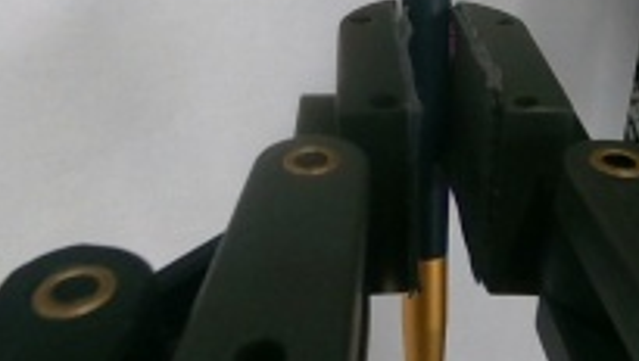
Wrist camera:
The distance from the camera to pixel (328, 48) comes out to 209 millimeters.
The distance between the lens and pixel (363, 132) is 85 millimeters.
The z-distance from the camera to pixel (288, 132) is 195 millimeters.
